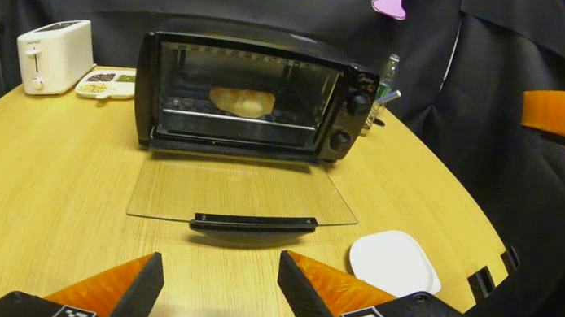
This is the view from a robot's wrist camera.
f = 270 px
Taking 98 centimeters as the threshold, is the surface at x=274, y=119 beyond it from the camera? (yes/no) No
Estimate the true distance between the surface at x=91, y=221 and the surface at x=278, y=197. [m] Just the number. 0.242
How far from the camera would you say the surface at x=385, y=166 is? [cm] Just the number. 51.9
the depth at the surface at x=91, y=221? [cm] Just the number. 22.3
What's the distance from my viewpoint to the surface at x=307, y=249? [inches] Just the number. 11.6
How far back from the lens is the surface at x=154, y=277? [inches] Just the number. 4.6
